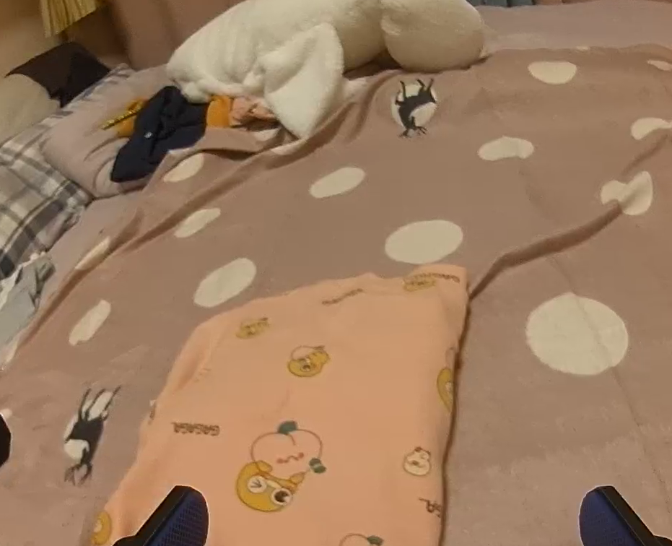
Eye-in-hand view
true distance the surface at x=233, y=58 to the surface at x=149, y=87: 44.2 cm
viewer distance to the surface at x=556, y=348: 23.1 cm
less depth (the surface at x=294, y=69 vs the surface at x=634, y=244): the surface at x=634, y=244
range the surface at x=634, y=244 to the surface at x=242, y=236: 37.4 cm
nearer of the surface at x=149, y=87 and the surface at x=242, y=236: the surface at x=242, y=236
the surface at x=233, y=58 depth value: 64.7 cm
